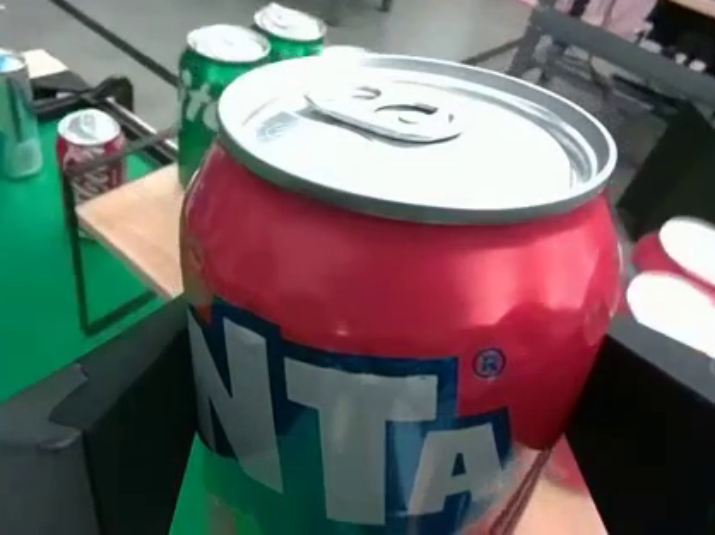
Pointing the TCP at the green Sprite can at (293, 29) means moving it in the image up.
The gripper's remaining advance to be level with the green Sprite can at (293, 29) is three hundred forty-six millimetres.
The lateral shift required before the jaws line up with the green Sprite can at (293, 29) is forty-one millimetres left.
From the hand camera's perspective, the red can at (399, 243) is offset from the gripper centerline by thirty-one millimetres up.
